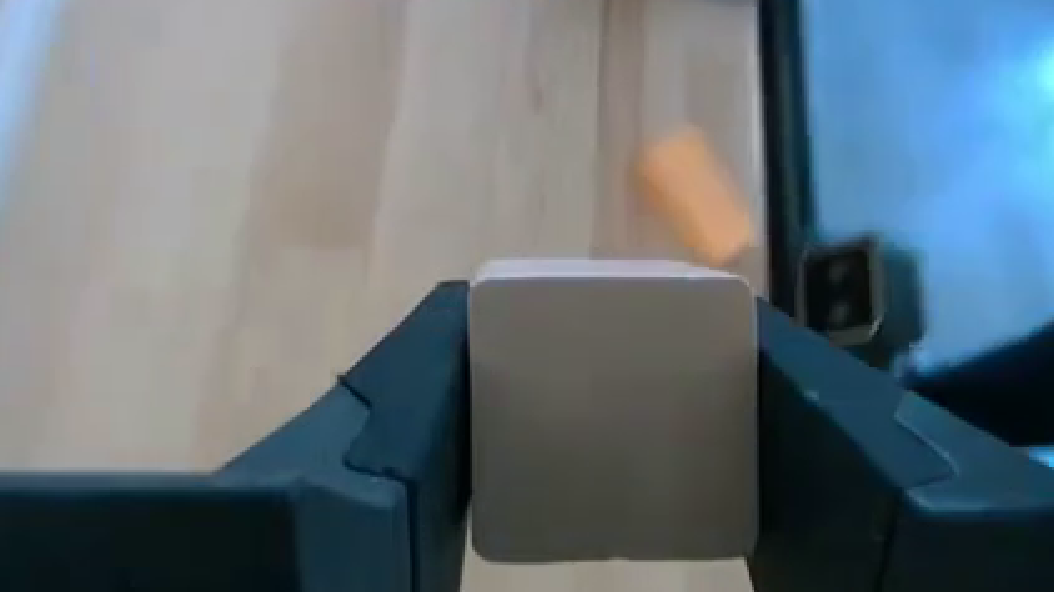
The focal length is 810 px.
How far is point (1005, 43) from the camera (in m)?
1.915
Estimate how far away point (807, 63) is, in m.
0.449
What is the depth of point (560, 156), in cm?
36.5
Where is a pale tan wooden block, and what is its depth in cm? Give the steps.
Pixel: (613, 340)
Endpoints: (613, 263), (613, 555)
Size in the image = 555 - 263 = 292 px
Physical size ≈ 3.2 cm
Depth = focal length × physical size / size in the image = 810 × 3.2 / 292 = 8.9 cm
